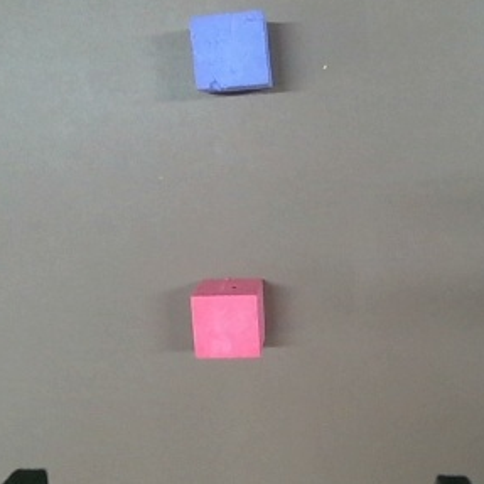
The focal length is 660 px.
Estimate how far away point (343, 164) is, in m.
0.609
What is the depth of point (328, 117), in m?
0.601
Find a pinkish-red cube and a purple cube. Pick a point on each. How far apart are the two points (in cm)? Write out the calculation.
Pinkish-red cube: pixel (228, 319), depth ≈ 58.6 cm
Purple cube: pixel (233, 54), depth ≈ 53.3 cm
Difference across the image ≈ 22.1 cm
Depth difference = 58.6 - 53.3 = 5.3 cm
Total distance = √(difference across the image² + depth difference²) = √(22.1² + 5.3²) = 22.7 cm
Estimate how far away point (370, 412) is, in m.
0.658
